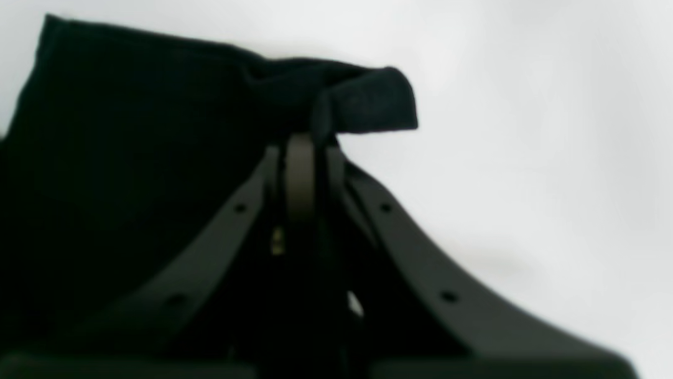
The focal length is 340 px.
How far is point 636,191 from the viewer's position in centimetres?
12.7

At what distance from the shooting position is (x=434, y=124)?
13.4cm

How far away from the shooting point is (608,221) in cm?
12.9

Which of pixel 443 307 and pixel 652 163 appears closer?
pixel 443 307

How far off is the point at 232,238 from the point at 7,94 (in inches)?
6.95

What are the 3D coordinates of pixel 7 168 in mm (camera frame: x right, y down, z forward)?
(-155, -10, 148)

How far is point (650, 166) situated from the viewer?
125 millimetres

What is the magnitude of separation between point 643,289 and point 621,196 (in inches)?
1.35

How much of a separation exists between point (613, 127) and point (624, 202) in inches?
1.06

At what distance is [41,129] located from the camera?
0.145 metres

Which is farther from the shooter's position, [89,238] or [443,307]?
[89,238]

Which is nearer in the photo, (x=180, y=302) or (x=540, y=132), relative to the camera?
(x=180, y=302)

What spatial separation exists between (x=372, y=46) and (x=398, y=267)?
99 millimetres

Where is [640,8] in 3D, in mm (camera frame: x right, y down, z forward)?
(104, -62, 120)

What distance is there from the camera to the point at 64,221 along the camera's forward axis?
0.486 feet

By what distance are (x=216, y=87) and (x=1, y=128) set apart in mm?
114

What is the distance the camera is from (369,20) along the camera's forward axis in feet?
0.436

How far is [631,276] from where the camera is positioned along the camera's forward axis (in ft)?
0.428

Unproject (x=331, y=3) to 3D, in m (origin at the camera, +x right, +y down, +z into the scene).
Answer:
(-0.002, -0.075, 0.134)

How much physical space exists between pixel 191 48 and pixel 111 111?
4.6 centimetres

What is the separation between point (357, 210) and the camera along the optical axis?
0.289 feet
